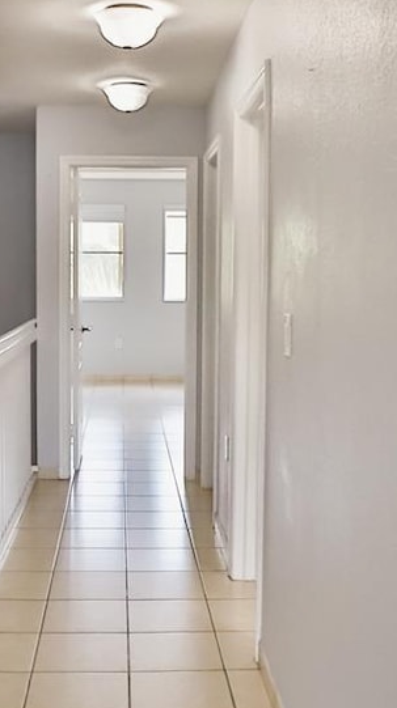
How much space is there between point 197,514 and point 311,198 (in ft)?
9.90

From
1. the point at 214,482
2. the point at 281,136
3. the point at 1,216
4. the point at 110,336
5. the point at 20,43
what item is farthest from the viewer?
the point at 110,336

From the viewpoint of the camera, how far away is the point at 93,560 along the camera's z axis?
416cm

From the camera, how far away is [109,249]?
33.5 ft

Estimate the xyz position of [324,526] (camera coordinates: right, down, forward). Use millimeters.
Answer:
(296, 410, 2145)

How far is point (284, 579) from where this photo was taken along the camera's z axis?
2.68 meters

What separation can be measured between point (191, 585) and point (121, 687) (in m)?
0.98

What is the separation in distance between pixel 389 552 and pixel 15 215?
5810 millimetres

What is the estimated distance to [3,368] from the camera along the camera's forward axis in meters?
4.25

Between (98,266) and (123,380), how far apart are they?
1.36 meters

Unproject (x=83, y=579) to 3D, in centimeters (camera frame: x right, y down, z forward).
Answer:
(-51, 100, 392)

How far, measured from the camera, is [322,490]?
7.08 feet

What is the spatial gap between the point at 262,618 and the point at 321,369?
126 centimetres

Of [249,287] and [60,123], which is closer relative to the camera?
[249,287]

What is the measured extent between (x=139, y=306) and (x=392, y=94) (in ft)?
28.6

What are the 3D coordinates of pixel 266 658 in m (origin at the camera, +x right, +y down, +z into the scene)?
(0.22, 1.02, 3.00)

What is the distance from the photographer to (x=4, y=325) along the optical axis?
7.08 metres

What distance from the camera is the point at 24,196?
6.92m

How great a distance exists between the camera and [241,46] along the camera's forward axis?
3735 mm

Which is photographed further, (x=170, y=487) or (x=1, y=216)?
(x=1, y=216)

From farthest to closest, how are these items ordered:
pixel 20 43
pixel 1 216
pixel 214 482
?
pixel 1 216, pixel 214 482, pixel 20 43

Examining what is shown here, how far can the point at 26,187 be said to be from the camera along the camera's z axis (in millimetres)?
6914

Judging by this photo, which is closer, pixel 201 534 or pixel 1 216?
pixel 201 534
